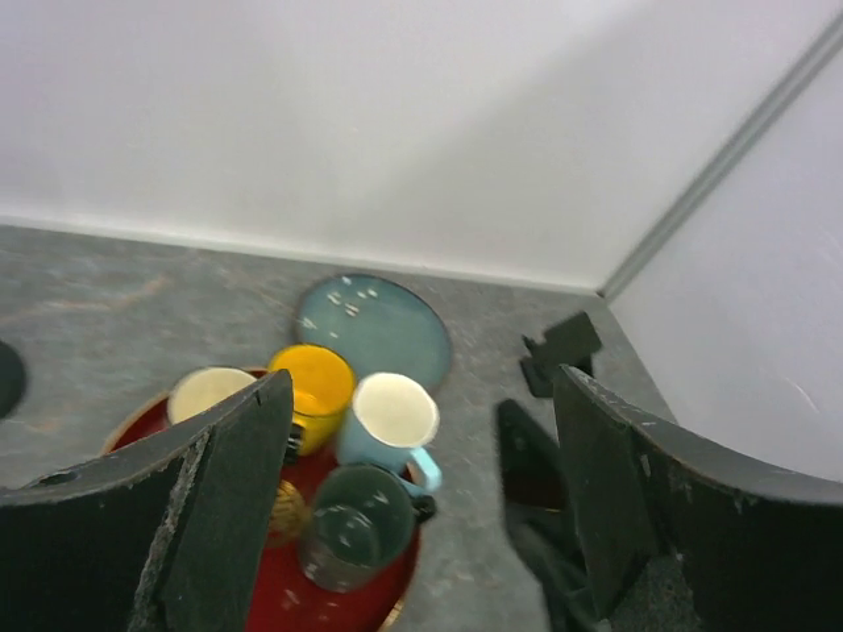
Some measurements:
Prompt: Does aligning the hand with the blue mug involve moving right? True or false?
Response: false

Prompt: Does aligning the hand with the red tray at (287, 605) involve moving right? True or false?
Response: false

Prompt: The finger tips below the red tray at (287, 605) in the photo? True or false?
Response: false

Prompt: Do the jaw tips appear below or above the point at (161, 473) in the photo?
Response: above

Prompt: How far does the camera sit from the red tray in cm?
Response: approximately 44.2 centimetres

